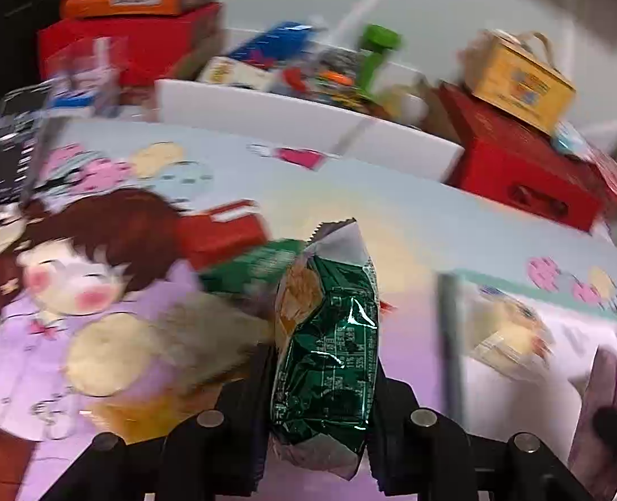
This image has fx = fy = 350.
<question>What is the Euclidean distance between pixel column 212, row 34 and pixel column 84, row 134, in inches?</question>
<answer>14 inches</answer>
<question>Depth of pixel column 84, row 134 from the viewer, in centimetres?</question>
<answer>34 centimetres</answer>
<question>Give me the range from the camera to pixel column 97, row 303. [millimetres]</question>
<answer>215 millimetres</answer>
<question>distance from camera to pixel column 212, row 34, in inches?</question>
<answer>21 inches</answer>
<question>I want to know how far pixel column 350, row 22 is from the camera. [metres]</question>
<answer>0.57 metres</answer>
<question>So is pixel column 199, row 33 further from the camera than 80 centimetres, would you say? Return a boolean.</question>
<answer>false</answer>
